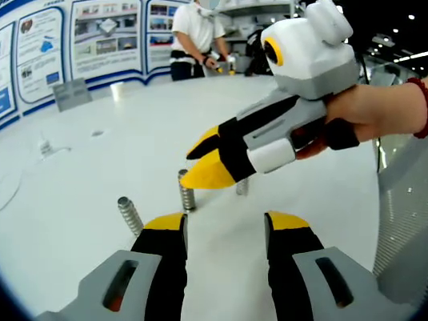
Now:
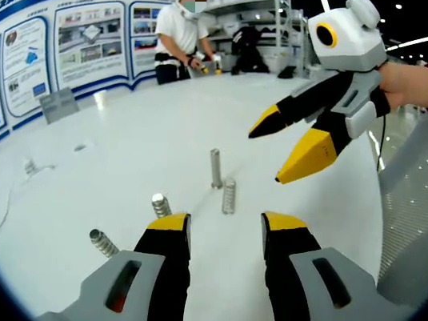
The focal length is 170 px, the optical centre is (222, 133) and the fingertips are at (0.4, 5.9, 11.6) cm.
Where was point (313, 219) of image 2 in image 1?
[314, 219]
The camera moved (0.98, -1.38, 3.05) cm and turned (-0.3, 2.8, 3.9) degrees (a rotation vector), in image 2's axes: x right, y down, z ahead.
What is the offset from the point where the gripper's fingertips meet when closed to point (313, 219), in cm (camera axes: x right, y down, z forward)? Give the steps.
Same point in image 1: (314, 219)
Lens distortion: too large to triangulate
Depth ≈ 16.4 cm
Right of the camera ≈ 10.8 cm
Down from the camera ≈ 10.3 cm
Offset = (right, down, depth) − fingertips = (10.8, 10.3, 16.4) − (0.4, 5.9, 11.6) = (10.4, 4.4, 4.8) cm
Between the fingers? no
